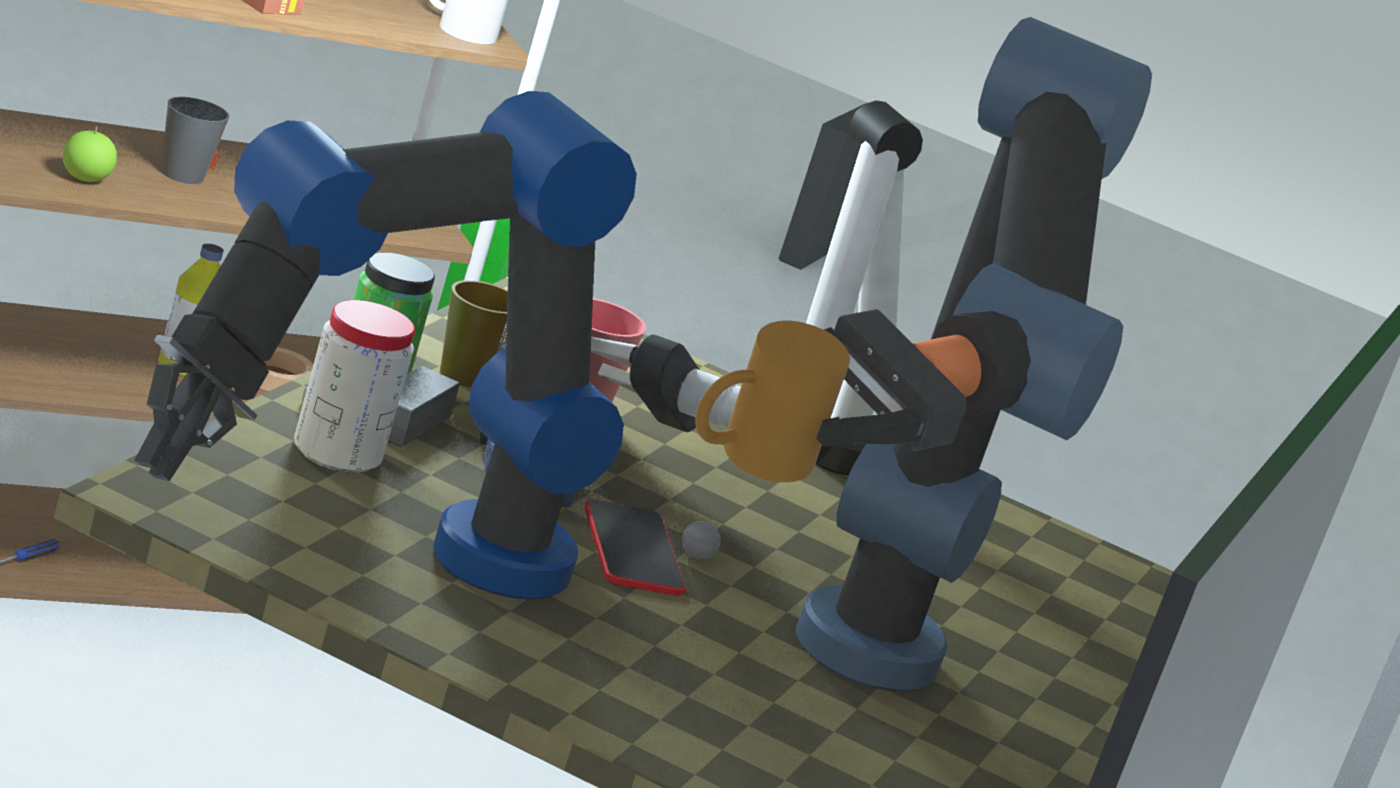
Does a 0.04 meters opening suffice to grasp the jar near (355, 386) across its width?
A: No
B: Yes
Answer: A
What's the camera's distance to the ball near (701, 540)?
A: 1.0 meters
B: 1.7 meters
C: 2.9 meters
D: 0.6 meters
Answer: C
